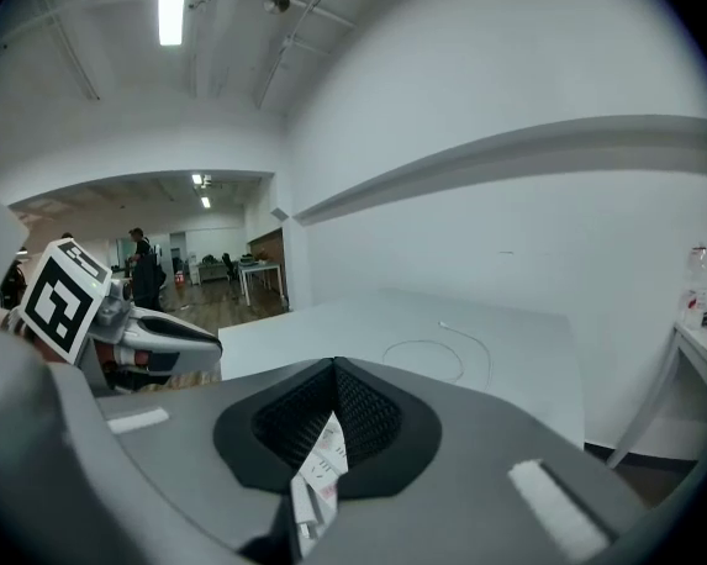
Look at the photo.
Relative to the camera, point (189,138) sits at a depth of 1512 mm.
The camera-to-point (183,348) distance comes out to 130 mm.
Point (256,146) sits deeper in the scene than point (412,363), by 1641 mm.
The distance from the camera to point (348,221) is 1751 mm.
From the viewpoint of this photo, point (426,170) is 1004 mm away.
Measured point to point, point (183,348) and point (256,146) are 3113 mm apart.
